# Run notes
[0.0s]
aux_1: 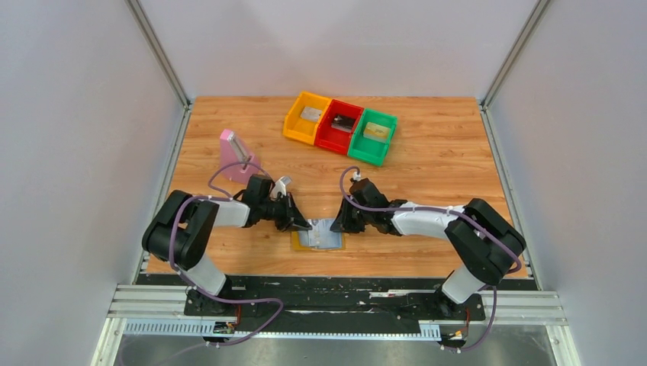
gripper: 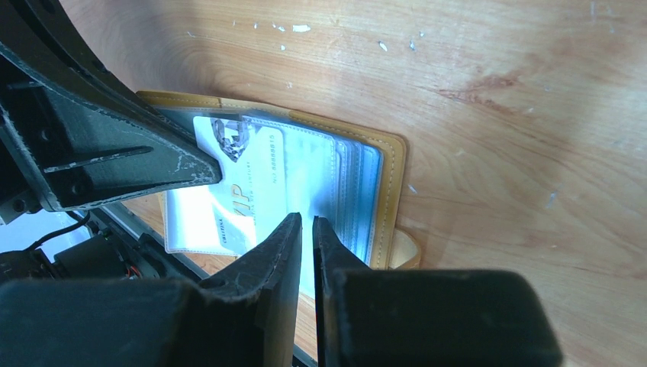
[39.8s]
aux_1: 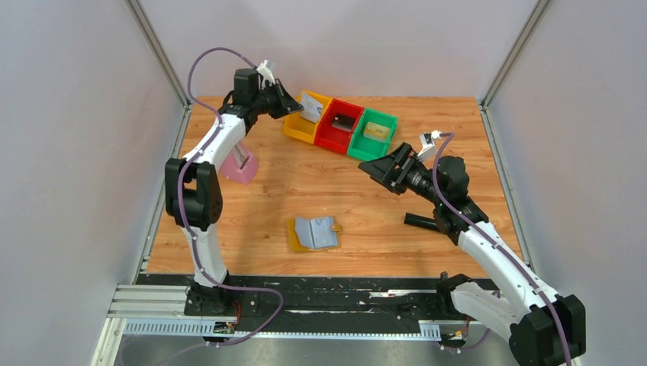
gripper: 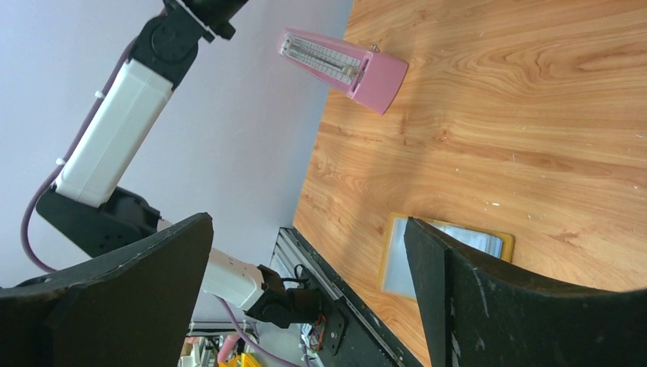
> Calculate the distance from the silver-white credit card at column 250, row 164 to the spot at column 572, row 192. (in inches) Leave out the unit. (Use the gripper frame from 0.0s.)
5.0
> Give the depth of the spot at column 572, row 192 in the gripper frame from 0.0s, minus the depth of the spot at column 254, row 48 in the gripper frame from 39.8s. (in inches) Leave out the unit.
-26.1
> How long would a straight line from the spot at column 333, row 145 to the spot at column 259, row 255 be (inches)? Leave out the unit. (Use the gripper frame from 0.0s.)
2.2
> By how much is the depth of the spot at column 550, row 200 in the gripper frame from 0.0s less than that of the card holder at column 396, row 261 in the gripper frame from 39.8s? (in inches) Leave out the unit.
12.0
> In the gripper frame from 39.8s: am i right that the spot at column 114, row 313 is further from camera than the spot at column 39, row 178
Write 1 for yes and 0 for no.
0
